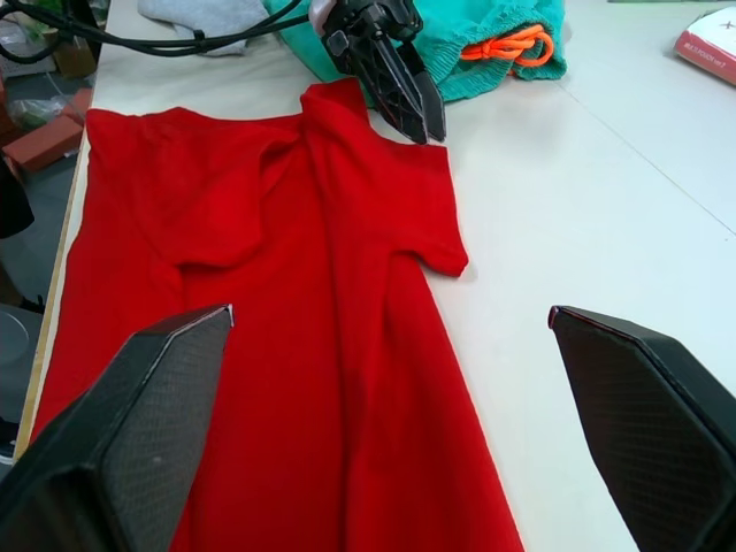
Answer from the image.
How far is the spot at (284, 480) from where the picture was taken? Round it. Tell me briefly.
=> It's about 17 cm away.
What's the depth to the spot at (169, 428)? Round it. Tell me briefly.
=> About 7 cm.
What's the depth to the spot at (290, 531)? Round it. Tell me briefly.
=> Somewhere near 16 cm.
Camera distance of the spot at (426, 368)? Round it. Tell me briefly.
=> About 20 cm from the camera.
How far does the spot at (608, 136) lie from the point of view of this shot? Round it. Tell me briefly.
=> I'd estimate 34 cm.
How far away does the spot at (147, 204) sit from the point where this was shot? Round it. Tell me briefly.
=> That's 25 cm.
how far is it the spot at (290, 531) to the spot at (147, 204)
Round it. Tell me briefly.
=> Estimated: 19 cm.
